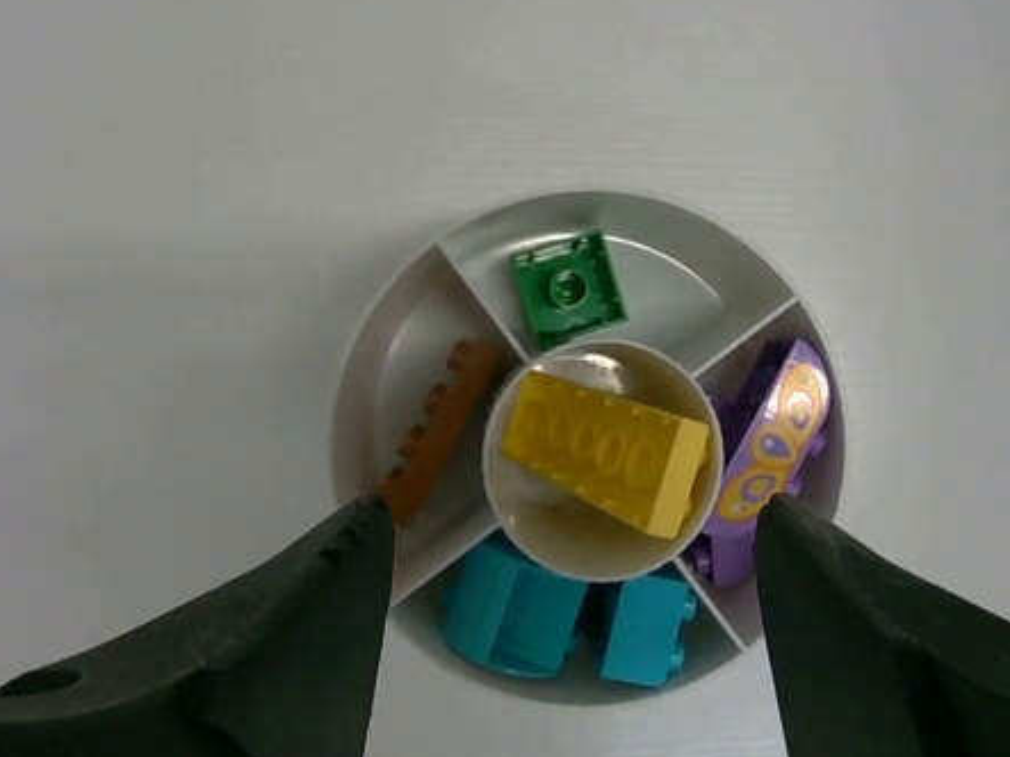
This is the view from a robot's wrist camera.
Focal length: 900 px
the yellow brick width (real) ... 3 cm.
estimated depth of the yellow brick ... 24 cm.
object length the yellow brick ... 5 cm.
